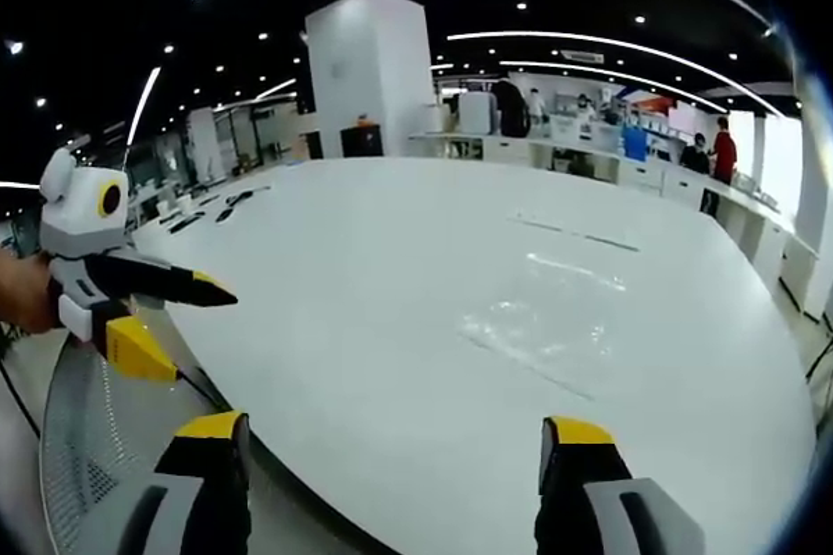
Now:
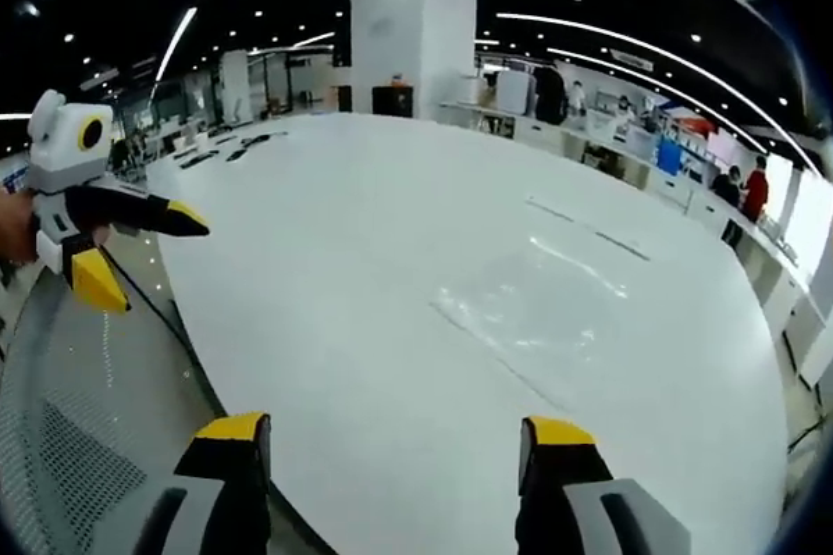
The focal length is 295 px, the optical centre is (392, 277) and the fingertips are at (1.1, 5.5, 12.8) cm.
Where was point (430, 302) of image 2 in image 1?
[457, 332]
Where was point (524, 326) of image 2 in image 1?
[543, 334]
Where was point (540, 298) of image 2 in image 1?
[550, 307]
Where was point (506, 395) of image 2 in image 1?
[541, 399]
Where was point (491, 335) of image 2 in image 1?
[516, 349]
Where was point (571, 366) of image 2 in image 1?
[593, 362]
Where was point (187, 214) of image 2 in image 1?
[213, 284]
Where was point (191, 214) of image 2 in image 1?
[217, 284]
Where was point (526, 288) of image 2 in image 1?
[535, 300]
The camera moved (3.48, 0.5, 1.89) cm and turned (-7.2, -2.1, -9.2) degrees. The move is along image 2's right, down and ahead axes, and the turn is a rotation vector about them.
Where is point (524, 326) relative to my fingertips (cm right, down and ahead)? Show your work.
Match in image 1: (543, 334)
Lens distortion: too large to triangulate
Depth ≈ 27.6 cm
Right of the camera ≈ 13.5 cm
Down from the camera ≈ 4.9 cm
Offset = (right, down, depth) − fingertips = (13.5, 4.9, 27.6) − (1.1, 5.5, 12.8) = (12.4, -0.6, 14.8) cm
Between the fingers? no
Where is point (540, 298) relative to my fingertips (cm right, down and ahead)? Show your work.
Match in image 1: (550, 307)
Lens distortion: too large to triangulate
Depth ≈ 30.8 cm
Right of the camera ≈ 17.0 cm
Down from the camera ≈ 2.4 cm
Offset = (right, down, depth) − fingertips = (17.0, 2.4, 30.8) − (1.1, 5.5, 12.8) = (15.9, -3.1, 18.0) cm
Between the fingers? no
